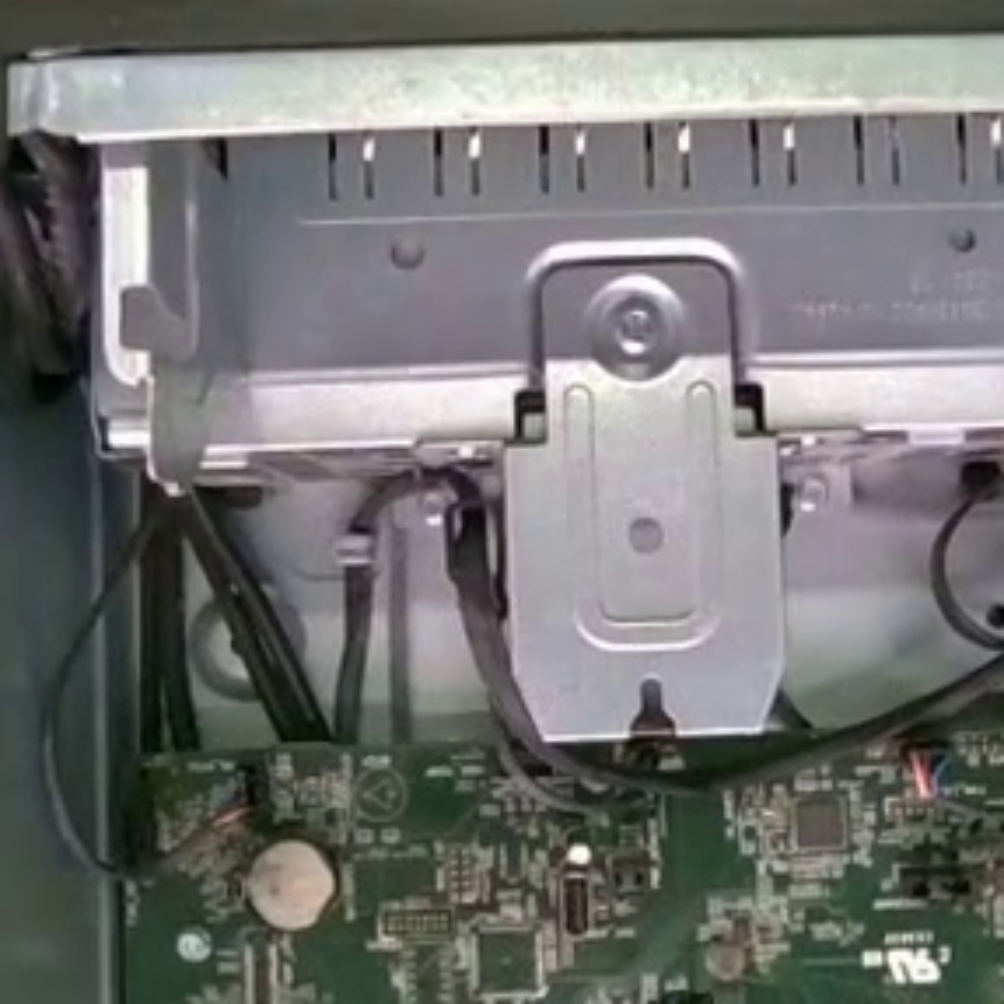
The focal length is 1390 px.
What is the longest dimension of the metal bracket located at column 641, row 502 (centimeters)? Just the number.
8.2
